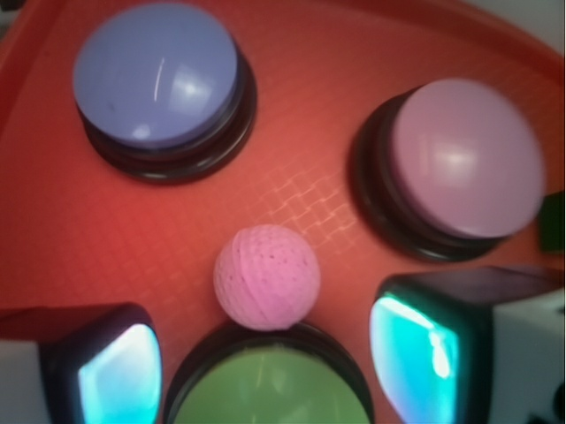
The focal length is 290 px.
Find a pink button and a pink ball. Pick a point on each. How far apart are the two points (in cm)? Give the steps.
Pink button: pixel (467, 159), depth: about 11.1 cm
Pink ball: pixel (266, 276), depth: about 10.0 cm
Difference in the image plane: about 9.0 cm
Depth difference = 11.1 - 10.0 = 1.1 cm
Straight-line distance = sqrt(difference in the image plane^2 + depth difference^2) = sqrt(9.0^2 + 1.1^2) = 9.1 cm
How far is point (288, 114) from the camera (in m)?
0.147
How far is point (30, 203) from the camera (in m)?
0.135
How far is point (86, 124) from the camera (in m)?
0.125
